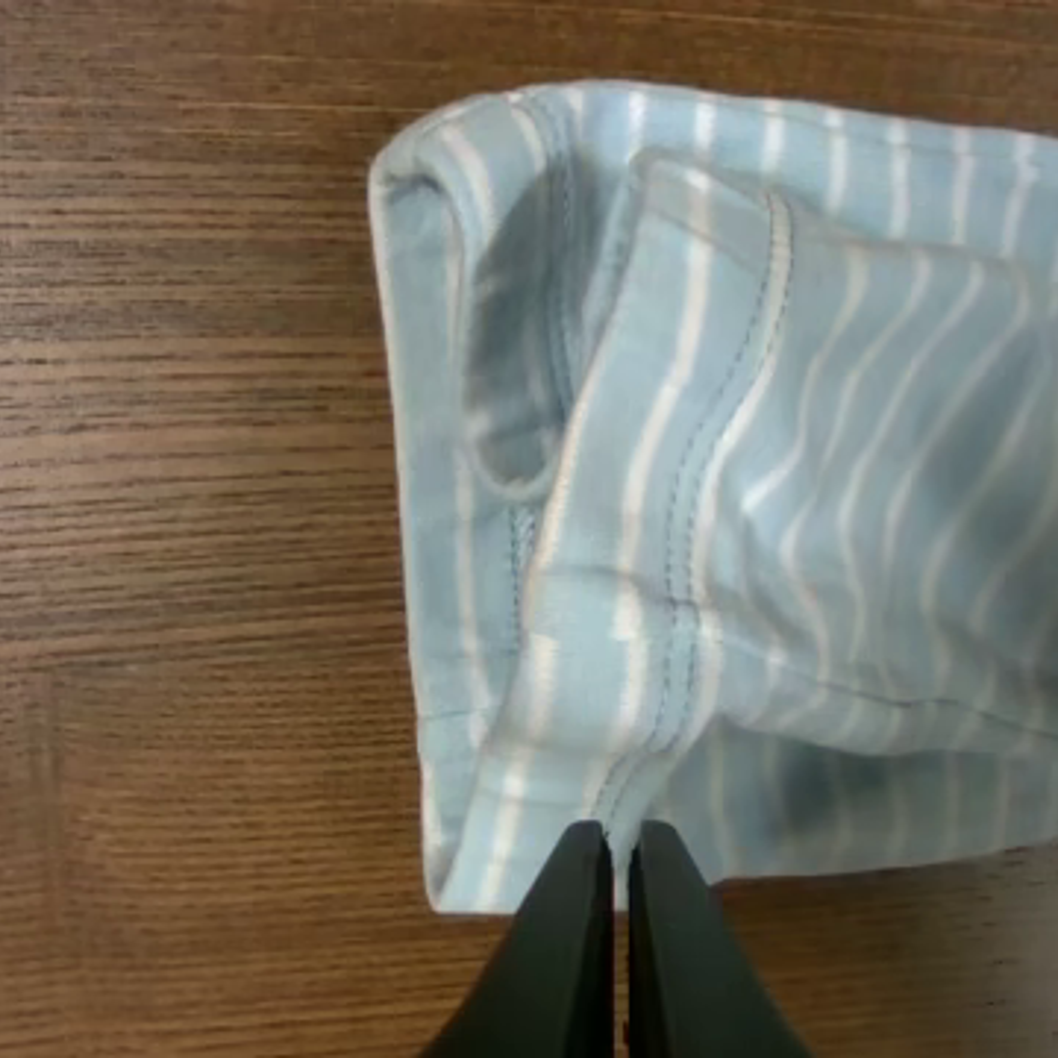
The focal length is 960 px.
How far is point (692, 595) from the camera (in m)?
0.129
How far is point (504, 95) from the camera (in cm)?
13.0
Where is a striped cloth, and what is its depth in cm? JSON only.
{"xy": [985, 459], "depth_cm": 15.3}
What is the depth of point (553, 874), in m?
0.080
